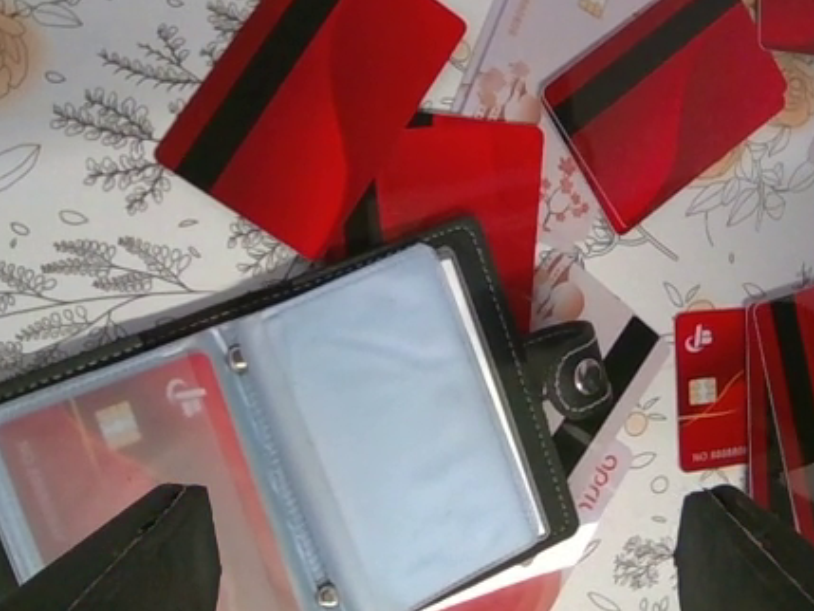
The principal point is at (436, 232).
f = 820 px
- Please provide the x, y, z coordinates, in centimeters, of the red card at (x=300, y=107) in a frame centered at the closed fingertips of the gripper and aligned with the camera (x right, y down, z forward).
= (-4.0, -7.0, 13.8)
